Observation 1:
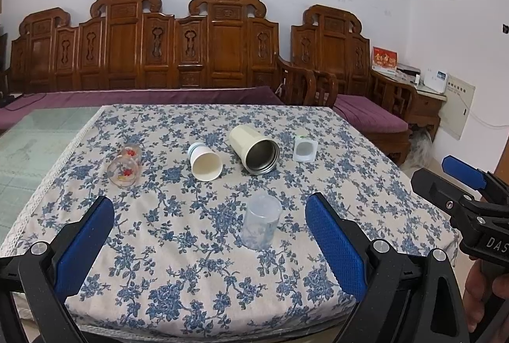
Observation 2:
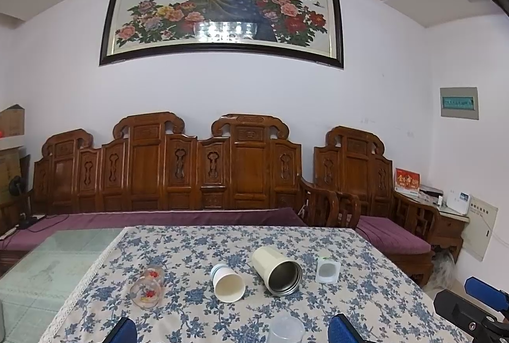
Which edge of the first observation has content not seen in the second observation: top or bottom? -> Bottom
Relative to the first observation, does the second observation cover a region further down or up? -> Up
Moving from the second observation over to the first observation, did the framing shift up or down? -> Down
